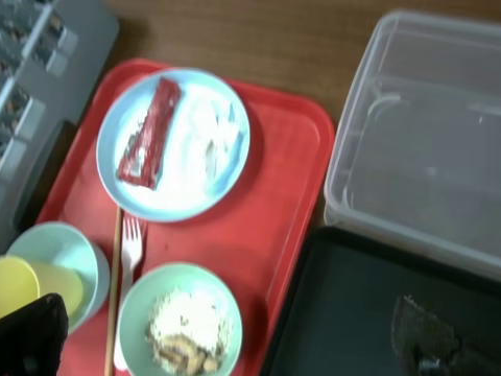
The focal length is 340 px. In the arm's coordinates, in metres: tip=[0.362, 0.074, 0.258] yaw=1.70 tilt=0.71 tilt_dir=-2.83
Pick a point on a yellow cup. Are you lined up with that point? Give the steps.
Yellow cup: at (13, 281)
Where the gripper would land if lowered straight down: (268, 288)
Offset right in the picture ≈ -0.245 m
Offset up in the picture ≈ 0.005 m
Picture right, in the arm's axes = (cos(yaw), sin(yaw)) = (cos(1.70), sin(1.70)) = (-0.129, 0.992)
Picture up, in the arm's axes = (-sin(yaw), cos(yaw)) = (-0.992, -0.129)
Move = offset right × picture right + offset up × picture up = -0.245 × (-0.129, 0.992) + 0.005 × (-0.992, -0.129) = (0.027, -0.244) m
Goal = tip + move = (0.362, 0.074) + (0.027, -0.244) = (0.389, -0.170) m
Distance to move = √(0.027² + (-0.244)²) = 0.245 m
Lined up (within 0.02 m)? 0.245 ≥ 0.02, so no
